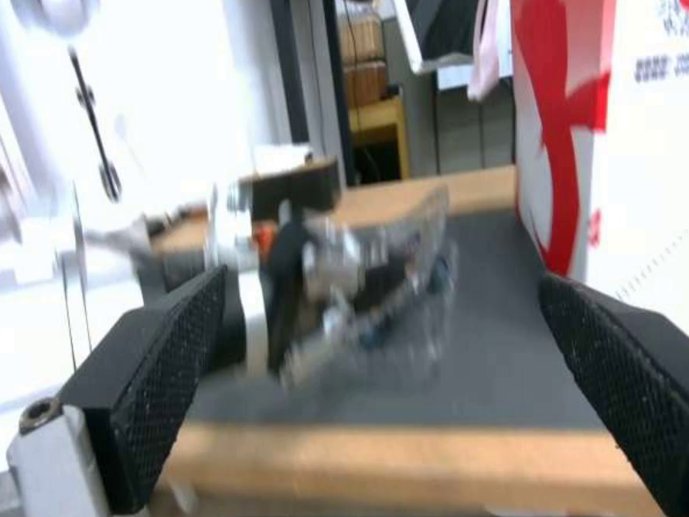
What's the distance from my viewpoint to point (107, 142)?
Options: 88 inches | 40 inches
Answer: 40 inches
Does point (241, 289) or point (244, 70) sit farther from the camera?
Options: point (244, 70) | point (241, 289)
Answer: point (244, 70)
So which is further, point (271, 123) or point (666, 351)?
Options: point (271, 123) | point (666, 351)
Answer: point (271, 123)
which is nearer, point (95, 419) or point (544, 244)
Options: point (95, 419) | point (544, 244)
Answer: point (95, 419)
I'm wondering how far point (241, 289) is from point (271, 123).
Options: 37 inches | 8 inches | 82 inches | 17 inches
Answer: 37 inches
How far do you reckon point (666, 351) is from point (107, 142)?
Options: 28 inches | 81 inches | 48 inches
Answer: 48 inches
